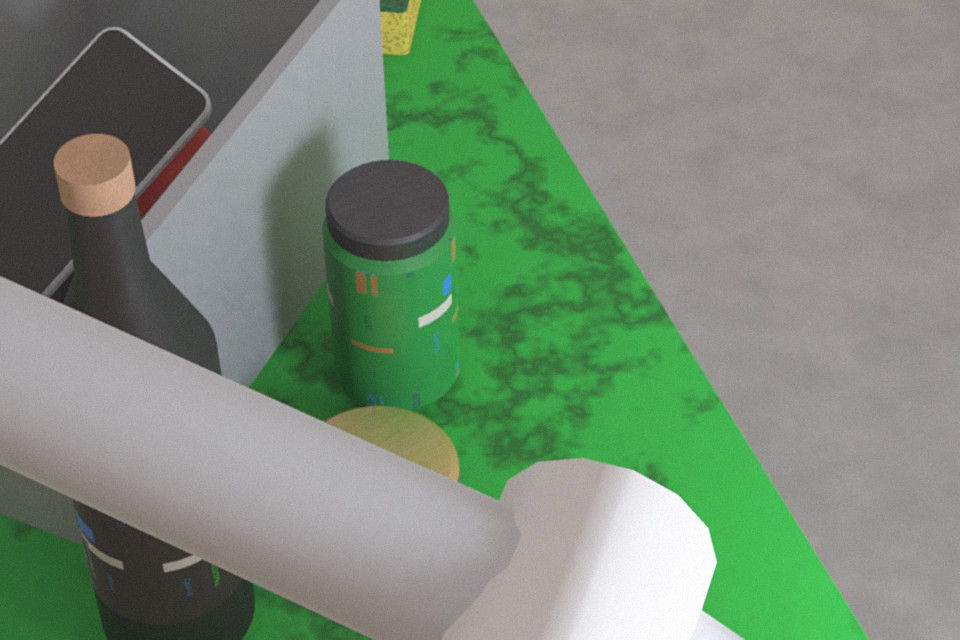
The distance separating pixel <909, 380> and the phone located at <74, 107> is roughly 1.459 m.
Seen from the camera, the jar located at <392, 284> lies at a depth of 1.104 m.
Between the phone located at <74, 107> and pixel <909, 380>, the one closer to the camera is the phone located at <74, 107>.
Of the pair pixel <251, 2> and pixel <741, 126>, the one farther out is pixel <741, 126>.
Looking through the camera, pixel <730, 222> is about 2.571 m away.
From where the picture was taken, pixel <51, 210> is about 1.099 m away.
